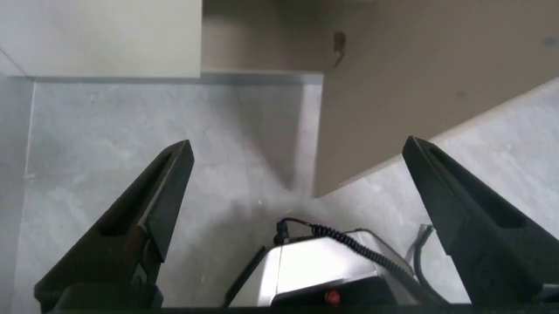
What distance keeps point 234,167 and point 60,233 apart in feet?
1.484

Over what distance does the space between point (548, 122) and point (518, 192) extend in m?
0.392

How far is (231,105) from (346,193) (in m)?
0.453

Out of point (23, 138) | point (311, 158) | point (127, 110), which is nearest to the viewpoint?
point (23, 138)

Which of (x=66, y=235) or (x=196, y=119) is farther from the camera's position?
(x=196, y=119)

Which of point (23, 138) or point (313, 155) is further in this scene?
point (313, 155)

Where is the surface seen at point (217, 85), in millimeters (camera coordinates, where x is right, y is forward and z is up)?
(-191, 876, 233)

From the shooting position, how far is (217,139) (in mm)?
839

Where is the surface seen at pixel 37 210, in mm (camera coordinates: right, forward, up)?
(-573, 662, -118)

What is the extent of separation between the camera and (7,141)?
2.007ft

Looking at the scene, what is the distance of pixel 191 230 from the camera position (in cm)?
75.1

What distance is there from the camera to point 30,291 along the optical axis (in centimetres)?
61.3

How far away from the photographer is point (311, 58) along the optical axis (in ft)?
2.784

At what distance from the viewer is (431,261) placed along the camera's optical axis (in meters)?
0.927

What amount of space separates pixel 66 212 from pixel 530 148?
1.631m

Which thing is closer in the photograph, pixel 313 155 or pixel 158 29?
pixel 158 29

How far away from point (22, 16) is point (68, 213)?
434 millimetres

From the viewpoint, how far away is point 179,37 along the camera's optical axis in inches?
23.49

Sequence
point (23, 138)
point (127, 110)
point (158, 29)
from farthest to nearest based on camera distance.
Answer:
point (127, 110)
point (23, 138)
point (158, 29)

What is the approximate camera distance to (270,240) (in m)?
0.806

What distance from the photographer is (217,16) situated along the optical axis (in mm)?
791

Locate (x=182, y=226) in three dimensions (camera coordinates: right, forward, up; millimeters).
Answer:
(-256, 747, -174)

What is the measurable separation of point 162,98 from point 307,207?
1.746 feet
